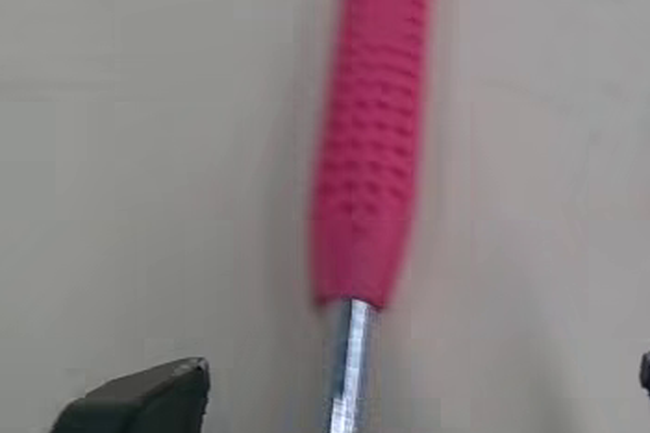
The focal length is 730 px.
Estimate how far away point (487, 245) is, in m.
0.149
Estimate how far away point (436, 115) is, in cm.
15.9
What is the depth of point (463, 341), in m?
0.142
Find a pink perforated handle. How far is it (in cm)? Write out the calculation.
Pixel: (362, 208)
Endpoints: (331, 88), (423, 98)
Size in the image = sqrt((423 - 331)**2 + (98 - 88)**2) = 93 px
Real size ~ 1.9 cm
Distance from the camera = focal length * real size / size in the image = 730 * 1.9 / 93 = 14.9 cm
